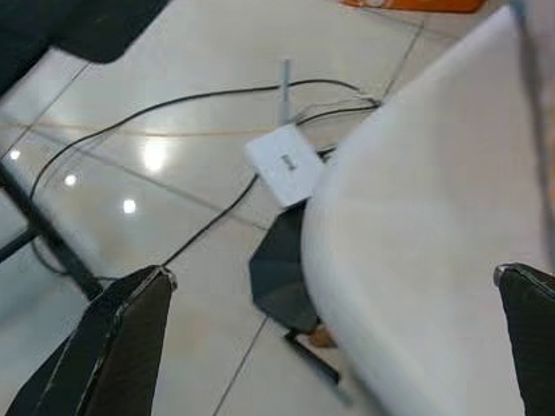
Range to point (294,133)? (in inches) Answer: 39
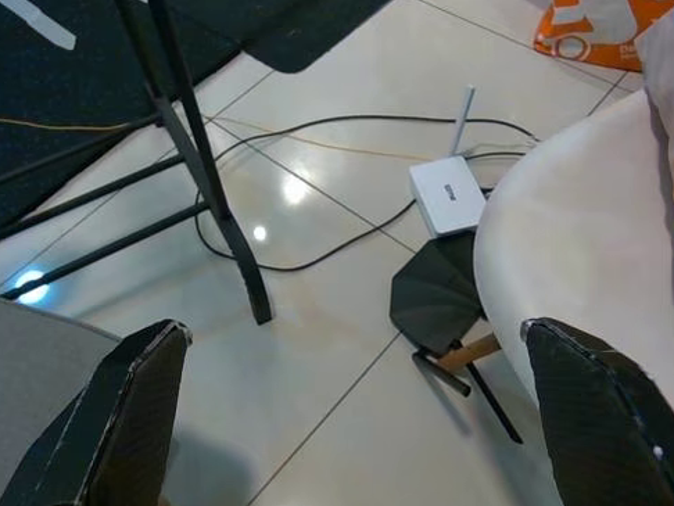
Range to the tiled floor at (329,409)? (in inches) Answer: 32
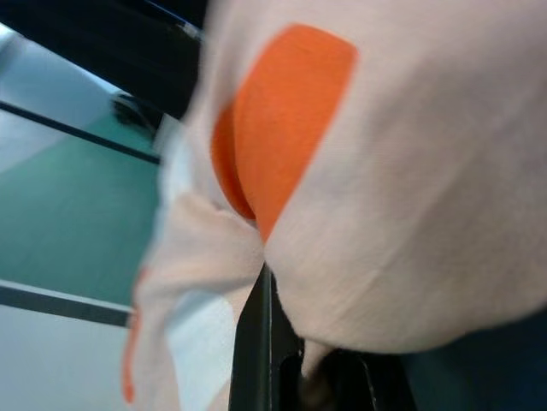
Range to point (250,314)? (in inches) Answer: 3
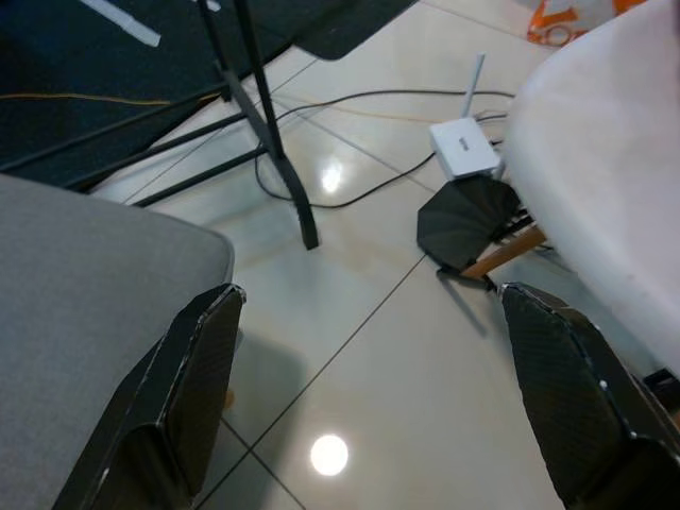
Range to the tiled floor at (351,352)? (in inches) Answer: 28
